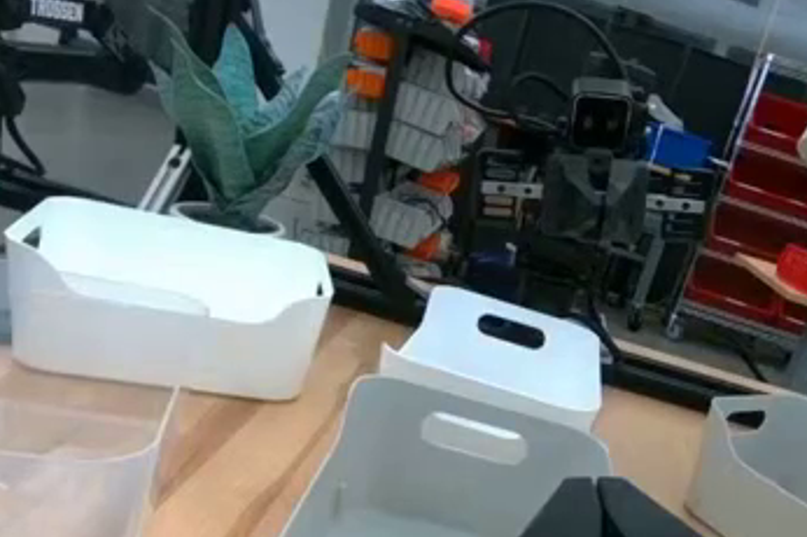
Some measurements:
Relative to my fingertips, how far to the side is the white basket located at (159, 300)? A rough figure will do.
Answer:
23 centimetres to the left
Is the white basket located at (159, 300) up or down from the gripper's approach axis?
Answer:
down
